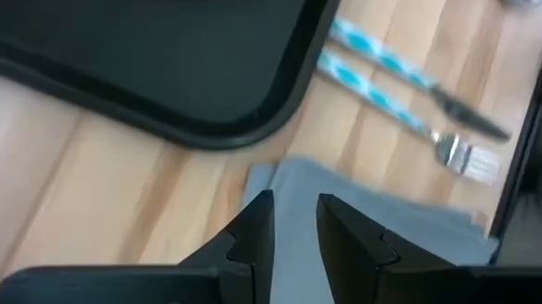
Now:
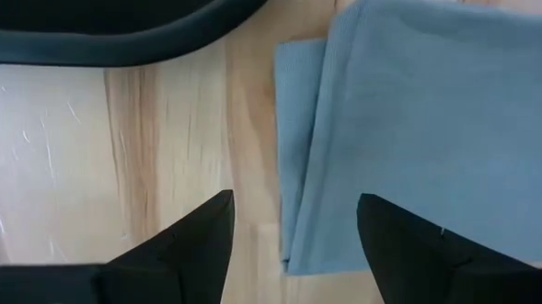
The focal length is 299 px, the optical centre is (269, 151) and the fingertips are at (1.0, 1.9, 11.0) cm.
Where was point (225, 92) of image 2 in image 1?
[219, 178]
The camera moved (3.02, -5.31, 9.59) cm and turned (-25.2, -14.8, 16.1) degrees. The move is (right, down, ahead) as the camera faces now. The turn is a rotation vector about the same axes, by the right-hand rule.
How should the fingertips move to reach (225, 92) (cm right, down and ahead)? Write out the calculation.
Same point in image 1: (219, 178)
Lens distortion: small
Without the rotation = (219, 178) rotated by (25.2, 14.8, -16.1) degrees = (287, 46)
Shift in x = 287 − 225 = 62 px
Pixels from centre = 287 − 269 = 18 px
Depth = (focal length × move right − pixels from centre × move ahead) ÷ shift = (299 × 3.02 − 18 × 9.59) ÷ 62 = (902.98 − 172.62) ÷ 62 = 730.36 ÷ 62 = 11.8 cm
Right of the camera = (x − centre x) × depth ÷ focal length = (225 − 269) × 11.8 ÷ 299 = -1.7 cm
Down from the camera = (y − centre y) × depth ÷ focal length = (92 − 151) × 11.8 ÷ 299 = -2.3 cm
Offset = (right, down, depth) − fingertips = (-1.7, -2.3, 11.8) − (1.0, 1.9, 11.0) = (-2.7, -4.2, 0.8) cm
If I closed now, would that point be between the fingertips? no
